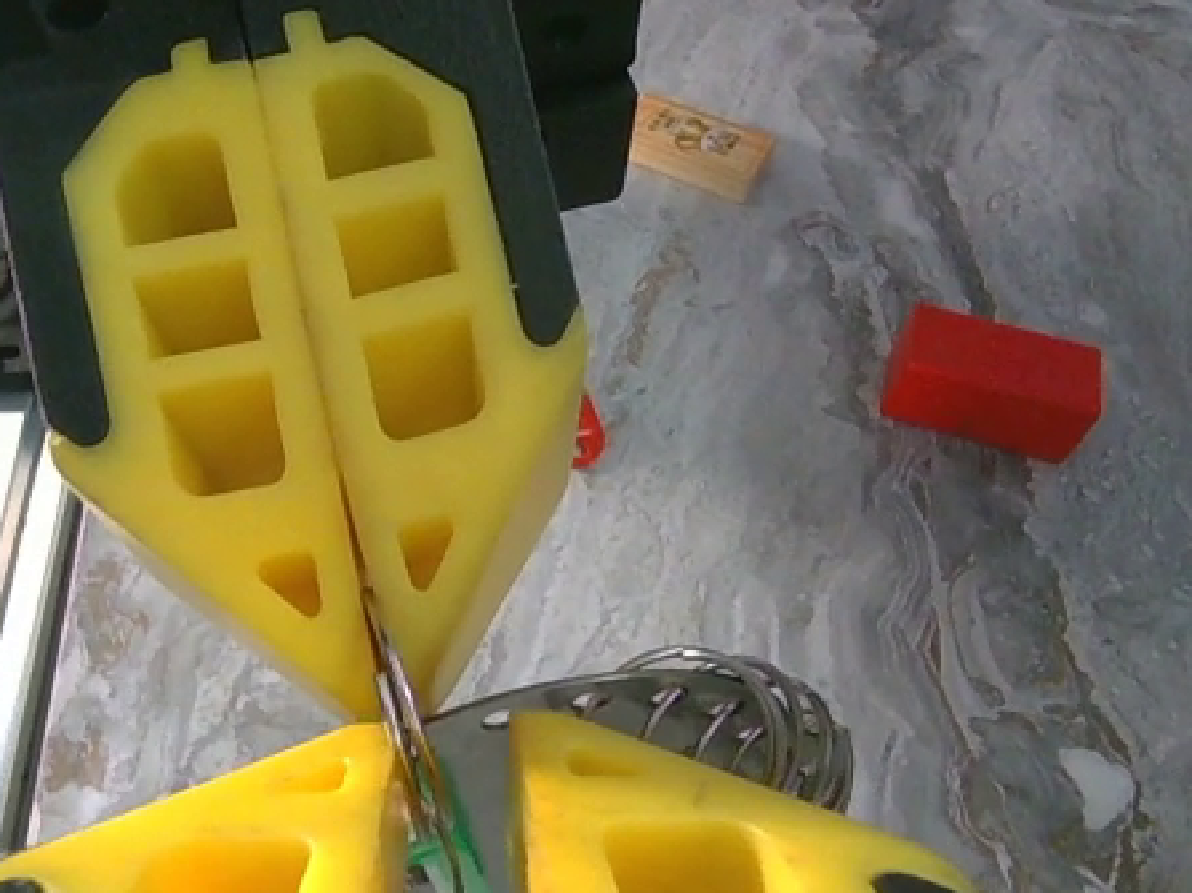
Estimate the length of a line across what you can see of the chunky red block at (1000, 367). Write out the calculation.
Physical span ≈ 3.8 cm
Edge pixels: (981, 440), (1012, 327)
Span in the image = √((1012 - 981)² + (440 - 327)²) = 117 px
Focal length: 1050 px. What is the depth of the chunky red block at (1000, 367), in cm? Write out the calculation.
Distance from the camera = focal length × physical span / span in the image = 1050 × 3.8 / 117 = 34.1 cm
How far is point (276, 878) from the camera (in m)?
0.072
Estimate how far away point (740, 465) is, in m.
0.347
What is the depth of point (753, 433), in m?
0.354
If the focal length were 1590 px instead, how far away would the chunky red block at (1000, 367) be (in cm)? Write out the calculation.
Distance from the camera = focal length × physical span / span in the image = 1590 × 3.8 / 117 = 51.6 cm
